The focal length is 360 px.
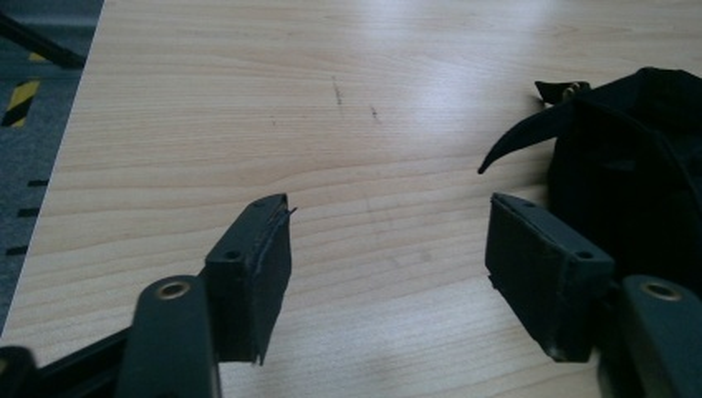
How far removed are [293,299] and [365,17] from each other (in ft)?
0.81

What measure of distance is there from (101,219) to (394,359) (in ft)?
0.46

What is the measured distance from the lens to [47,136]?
2.673ft

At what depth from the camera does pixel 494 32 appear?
0.32 meters

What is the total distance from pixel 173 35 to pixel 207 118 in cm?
8.9

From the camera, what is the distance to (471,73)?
0.893ft

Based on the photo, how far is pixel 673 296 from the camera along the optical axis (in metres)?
0.06

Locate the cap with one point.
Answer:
(629, 156)

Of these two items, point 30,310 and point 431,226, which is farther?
point 431,226

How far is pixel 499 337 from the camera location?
0.498ft

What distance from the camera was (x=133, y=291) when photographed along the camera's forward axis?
141 millimetres

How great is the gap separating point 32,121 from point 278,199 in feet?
3.43

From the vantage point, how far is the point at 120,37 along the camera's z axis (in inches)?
9.34

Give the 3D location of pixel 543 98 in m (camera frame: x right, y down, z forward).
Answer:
(0.139, -0.073, 0.258)

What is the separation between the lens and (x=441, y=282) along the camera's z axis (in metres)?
0.16

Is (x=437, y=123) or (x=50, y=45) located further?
(x=50, y=45)

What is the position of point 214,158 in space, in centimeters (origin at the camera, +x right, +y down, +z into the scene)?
(-7.1, -2.1, 18.7)

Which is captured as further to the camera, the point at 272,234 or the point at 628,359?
the point at 272,234
